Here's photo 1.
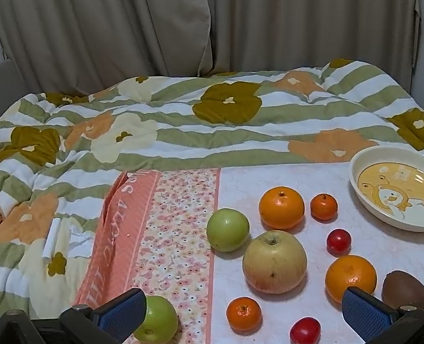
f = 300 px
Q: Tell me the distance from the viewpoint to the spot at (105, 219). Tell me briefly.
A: Depth: 42.9 cm.
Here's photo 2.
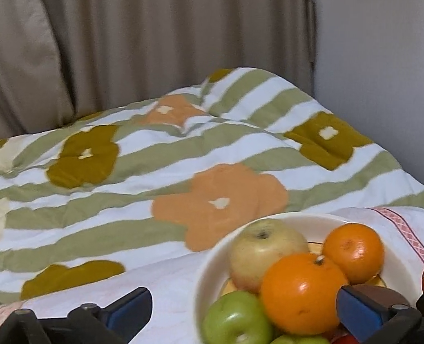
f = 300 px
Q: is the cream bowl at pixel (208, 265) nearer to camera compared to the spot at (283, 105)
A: yes
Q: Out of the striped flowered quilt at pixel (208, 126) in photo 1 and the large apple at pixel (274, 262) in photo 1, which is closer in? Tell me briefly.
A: Should be the large apple.
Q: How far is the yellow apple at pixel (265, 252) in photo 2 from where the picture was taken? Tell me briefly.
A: Depth: 22.3 cm.
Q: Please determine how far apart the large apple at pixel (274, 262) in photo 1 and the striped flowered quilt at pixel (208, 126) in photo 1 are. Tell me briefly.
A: Estimated: 78.7 cm.
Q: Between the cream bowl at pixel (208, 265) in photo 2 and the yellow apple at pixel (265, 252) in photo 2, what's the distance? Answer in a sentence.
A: I'd say 5.9 cm.
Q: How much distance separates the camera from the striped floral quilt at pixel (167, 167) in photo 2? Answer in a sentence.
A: The camera is 74.9 cm from the striped floral quilt at pixel (167, 167) in photo 2.
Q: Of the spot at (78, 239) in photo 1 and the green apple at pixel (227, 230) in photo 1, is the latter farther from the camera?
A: no
